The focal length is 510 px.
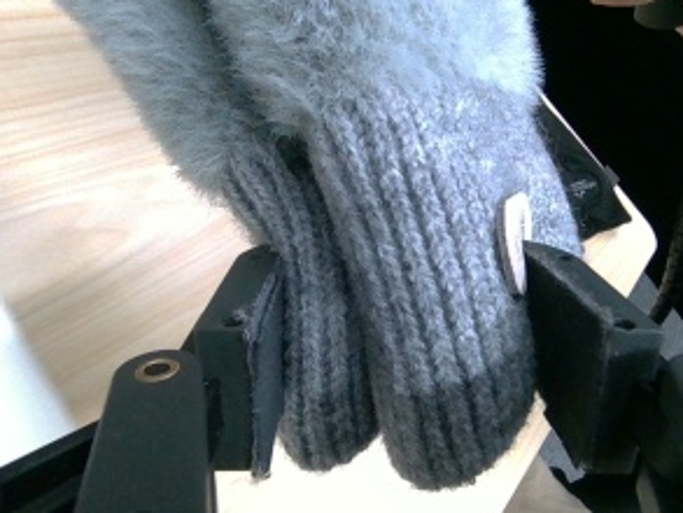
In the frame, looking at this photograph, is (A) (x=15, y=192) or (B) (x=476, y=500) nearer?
(A) (x=15, y=192)

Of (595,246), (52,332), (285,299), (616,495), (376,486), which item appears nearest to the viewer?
(285,299)

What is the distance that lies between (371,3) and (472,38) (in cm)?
2.2

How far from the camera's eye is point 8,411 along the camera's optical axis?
0.644 feet

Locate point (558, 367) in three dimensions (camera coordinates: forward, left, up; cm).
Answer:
(8.1, -3.5, -1.8)

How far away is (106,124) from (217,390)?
0.788ft

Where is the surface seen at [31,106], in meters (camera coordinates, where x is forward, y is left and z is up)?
(0.254, 0.154, 0.075)

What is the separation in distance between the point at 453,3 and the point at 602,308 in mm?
60

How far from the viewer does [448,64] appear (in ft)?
0.292

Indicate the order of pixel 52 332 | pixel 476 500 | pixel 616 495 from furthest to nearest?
pixel 616 495
pixel 476 500
pixel 52 332

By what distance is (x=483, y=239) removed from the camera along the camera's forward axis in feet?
0.278

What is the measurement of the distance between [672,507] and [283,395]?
0.058 meters

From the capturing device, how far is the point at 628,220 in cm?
46.6

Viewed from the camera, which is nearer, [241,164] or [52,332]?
[241,164]

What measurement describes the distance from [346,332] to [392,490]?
0.197m

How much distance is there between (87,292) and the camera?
8.99 inches

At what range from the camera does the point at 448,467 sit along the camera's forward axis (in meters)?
0.085

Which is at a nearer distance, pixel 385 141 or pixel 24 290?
pixel 385 141

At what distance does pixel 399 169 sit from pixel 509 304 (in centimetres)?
3.0

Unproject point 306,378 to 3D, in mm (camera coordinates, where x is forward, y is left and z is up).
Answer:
(86, 6, -21)

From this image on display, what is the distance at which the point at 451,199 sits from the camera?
83 millimetres

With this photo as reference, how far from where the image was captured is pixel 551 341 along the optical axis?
0.270 ft

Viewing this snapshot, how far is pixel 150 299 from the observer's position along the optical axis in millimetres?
240
